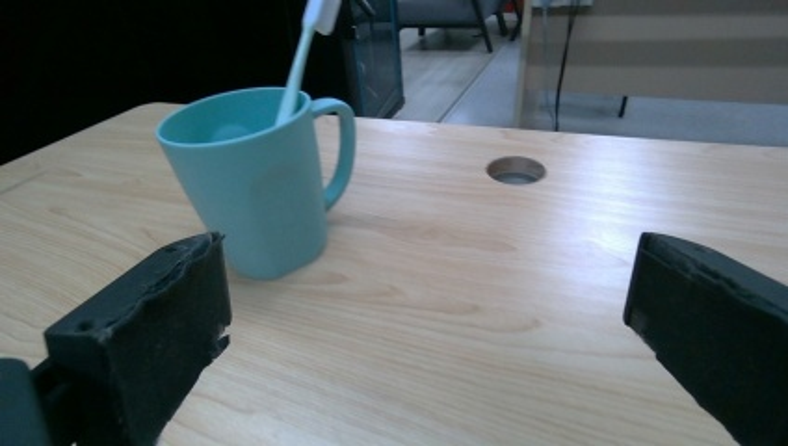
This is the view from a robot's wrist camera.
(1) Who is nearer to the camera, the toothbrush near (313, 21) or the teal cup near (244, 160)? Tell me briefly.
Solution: Looks like the teal cup.
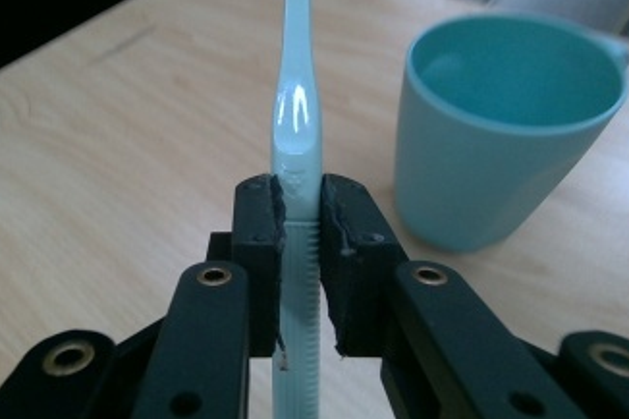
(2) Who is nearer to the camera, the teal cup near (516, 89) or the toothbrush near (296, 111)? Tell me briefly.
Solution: Looks like the toothbrush.
